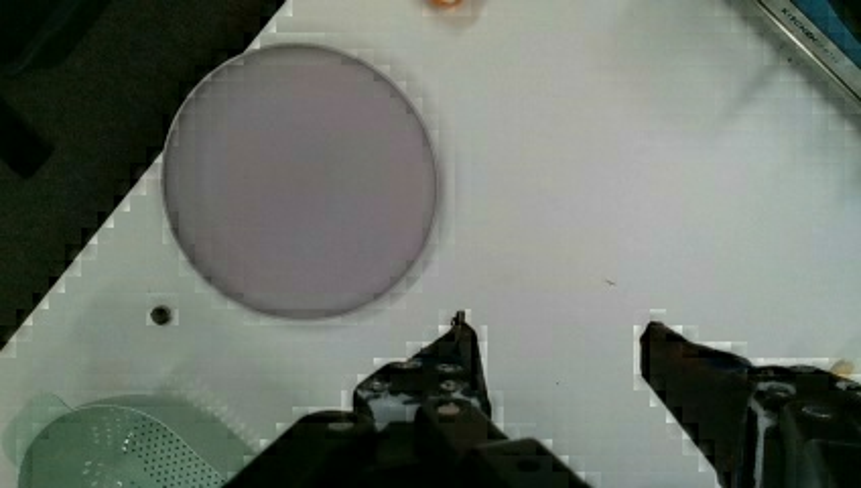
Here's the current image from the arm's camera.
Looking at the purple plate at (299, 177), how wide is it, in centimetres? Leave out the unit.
20.9
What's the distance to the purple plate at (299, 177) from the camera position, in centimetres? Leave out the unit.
48.7
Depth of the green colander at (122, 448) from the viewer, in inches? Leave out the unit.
18.3
